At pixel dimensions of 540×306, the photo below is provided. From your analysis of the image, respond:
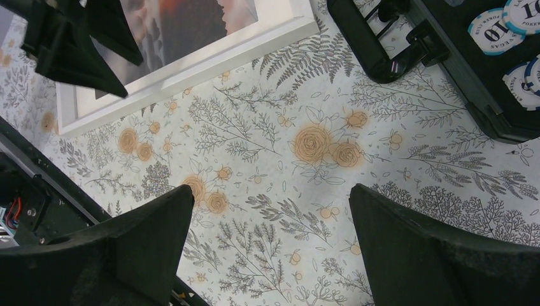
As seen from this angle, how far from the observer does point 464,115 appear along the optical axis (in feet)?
0.853

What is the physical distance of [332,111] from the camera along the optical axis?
308 millimetres

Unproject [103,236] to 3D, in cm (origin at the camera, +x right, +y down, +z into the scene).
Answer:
(-4.9, 2.3, 7.8)

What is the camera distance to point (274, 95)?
1.107 feet

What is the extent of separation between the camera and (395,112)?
11.16 inches

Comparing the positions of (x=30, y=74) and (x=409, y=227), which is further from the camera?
(x=30, y=74)

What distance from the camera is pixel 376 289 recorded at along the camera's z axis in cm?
11.3

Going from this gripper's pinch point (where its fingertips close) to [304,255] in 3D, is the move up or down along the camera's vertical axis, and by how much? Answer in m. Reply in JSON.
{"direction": "down", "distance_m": 0.091}

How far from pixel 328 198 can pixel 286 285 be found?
10.9 centimetres

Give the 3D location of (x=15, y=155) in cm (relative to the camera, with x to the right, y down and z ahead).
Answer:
(-50.8, -0.2, 53.8)

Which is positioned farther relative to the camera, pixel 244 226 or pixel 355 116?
pixel 244 226

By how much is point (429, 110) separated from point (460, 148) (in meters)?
0.045

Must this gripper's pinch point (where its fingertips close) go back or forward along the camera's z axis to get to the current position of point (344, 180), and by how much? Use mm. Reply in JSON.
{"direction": "forward", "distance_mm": 147}

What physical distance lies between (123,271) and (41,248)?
0.023m

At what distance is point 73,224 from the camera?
449mm

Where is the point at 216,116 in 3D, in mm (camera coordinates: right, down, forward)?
(-75, -52, 367)

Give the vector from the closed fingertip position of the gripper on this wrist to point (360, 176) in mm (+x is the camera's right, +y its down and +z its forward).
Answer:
(94, 3, 141)

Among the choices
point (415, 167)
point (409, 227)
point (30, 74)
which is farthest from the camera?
point (30, 74)

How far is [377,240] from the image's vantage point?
112mm

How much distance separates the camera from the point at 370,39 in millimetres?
278

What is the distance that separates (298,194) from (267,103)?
117 mm

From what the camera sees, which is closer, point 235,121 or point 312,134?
point 312,134

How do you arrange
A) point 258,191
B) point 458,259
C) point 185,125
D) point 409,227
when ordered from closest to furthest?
1. point 458,259
2. point 409,227
3. point 258,191
4. point 185,125

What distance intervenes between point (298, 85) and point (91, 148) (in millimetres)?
363

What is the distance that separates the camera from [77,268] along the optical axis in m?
0.063

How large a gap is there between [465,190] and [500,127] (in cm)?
6.9

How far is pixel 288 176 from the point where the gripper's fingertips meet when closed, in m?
0.172
